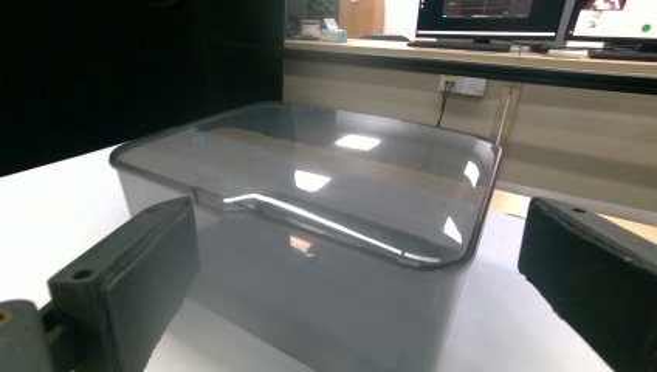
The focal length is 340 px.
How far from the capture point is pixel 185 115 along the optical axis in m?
1.474

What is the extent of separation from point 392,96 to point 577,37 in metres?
0.749

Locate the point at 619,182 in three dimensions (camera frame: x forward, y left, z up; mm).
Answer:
(1209, -1054, 11)

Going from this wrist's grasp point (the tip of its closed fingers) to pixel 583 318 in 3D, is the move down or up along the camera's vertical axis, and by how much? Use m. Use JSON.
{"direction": "down", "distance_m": 0.022}

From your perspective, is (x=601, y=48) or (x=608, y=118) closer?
(x=608, y=118)

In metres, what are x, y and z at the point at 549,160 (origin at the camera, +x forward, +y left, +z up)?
(1.295, -0.857, 0.096)

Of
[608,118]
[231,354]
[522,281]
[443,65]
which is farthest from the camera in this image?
[608,118]

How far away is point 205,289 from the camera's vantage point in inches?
9.05

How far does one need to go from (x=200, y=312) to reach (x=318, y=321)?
101 mm

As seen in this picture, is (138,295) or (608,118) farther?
(608,118)

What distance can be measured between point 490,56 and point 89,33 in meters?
1.359

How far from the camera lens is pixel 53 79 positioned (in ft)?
3.352

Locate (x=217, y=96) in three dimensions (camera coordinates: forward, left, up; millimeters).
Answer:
(1503, 493, 396)

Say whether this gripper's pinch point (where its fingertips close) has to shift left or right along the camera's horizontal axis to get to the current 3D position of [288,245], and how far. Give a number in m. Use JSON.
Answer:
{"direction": "left", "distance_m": 0.027}

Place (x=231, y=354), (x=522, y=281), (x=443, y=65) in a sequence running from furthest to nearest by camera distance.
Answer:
(x=443, y=65) → (x=522, y=281) → (x=231, y=354)

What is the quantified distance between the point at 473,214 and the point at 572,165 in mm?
1398

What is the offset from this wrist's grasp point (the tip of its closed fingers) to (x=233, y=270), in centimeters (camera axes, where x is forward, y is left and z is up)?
(8.4, 6.4, -4.3)

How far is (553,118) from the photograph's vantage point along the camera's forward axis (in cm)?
122.9

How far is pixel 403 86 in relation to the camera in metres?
1.426

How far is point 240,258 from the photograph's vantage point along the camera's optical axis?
0.185 m

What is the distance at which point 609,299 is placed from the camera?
0.214 feet

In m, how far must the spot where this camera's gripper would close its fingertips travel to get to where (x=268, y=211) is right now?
0.060

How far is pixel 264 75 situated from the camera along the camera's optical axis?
134.1 cm

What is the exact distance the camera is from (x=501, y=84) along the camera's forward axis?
1.256m

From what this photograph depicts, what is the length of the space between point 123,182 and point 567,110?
142.1cm

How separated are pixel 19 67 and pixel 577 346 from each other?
1.335 metres

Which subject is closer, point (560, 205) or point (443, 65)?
point (560, 205)
